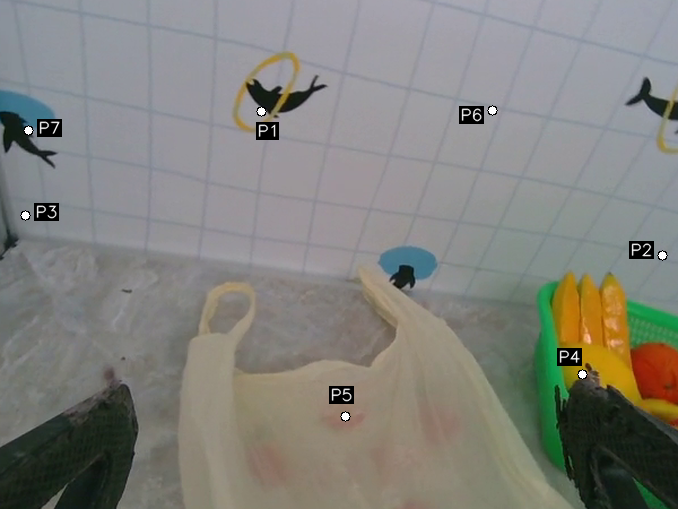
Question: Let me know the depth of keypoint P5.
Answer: 457 mm

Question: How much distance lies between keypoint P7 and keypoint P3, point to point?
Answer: 125 mm

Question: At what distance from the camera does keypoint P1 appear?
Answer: 538 mm

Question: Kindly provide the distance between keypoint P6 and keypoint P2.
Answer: 389 mm

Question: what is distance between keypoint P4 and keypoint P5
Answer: 253 mm

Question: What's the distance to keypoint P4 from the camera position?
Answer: 460 mm

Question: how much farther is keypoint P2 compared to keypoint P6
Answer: 135 mm

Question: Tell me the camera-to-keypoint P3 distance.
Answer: 599 mm

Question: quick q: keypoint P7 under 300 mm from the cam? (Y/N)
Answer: N

